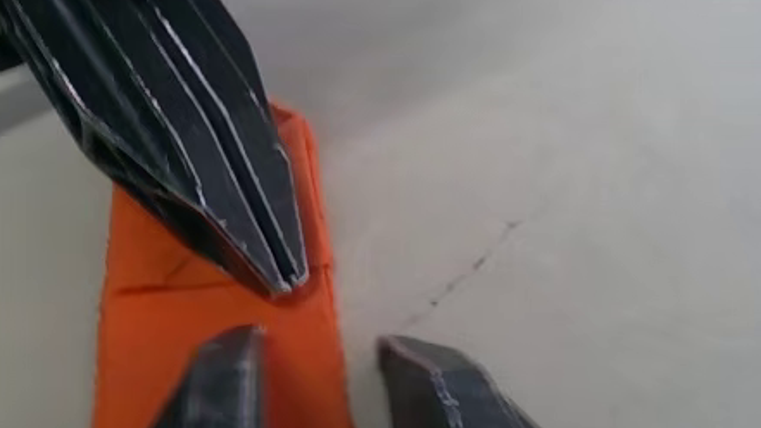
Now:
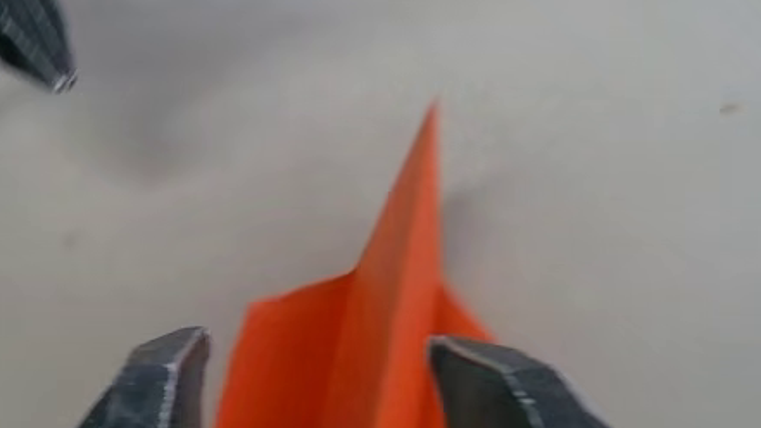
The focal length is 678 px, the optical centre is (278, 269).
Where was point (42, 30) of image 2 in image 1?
moved
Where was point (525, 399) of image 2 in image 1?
on the gripper
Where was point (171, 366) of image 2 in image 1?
on the gripper
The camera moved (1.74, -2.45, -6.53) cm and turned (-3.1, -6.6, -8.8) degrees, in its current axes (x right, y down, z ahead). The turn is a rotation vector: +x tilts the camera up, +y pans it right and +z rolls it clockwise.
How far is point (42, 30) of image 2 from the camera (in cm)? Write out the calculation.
Same point in image 1: it moved, so can't triangulate
Depth ≈ 17.9 cm
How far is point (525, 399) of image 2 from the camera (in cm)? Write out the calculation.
Same point in image 1: it moves with the camera, so can't triangulate
Depth ≈ 7.4 cm
